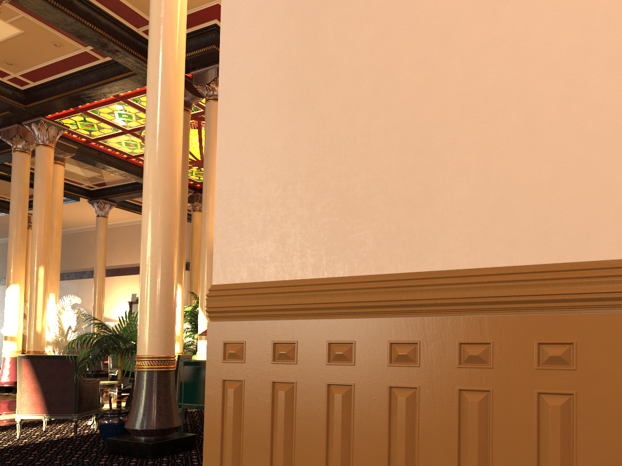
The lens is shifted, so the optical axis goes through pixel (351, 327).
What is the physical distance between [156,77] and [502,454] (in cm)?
483

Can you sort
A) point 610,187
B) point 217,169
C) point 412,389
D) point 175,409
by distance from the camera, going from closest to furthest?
point 610,187 → point 412,389 → point 217,169 → point 175,409

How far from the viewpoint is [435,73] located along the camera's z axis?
2.37 metres

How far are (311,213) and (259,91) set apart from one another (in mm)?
772

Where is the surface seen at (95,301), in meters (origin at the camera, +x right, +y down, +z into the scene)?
(-8.51, -0.85, 17.44)

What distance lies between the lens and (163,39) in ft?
16.6

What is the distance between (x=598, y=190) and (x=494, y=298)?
562 mm

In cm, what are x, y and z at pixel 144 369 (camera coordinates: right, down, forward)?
(-193, 40, 493)

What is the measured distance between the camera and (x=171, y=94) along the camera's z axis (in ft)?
16.7

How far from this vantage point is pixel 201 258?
30.2 ft

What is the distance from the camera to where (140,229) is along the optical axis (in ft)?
71.4

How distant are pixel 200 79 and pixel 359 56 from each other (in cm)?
783

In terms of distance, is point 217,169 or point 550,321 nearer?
point 550,321

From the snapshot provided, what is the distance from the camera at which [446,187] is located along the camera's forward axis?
2.32m

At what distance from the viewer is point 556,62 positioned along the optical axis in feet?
7.01

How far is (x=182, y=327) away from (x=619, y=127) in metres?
8.66

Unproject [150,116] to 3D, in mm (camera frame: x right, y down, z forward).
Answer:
(-1965, -2021, 5057)

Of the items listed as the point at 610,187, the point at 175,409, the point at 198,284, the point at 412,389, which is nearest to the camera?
the point at 610,187

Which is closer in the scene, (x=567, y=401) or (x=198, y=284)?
(x=567, y=401)

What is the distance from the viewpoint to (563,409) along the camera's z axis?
204cm

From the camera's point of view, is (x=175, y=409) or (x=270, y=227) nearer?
(x=270, y=227)

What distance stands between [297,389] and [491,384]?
0.94 meters

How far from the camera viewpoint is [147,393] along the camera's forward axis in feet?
16.1
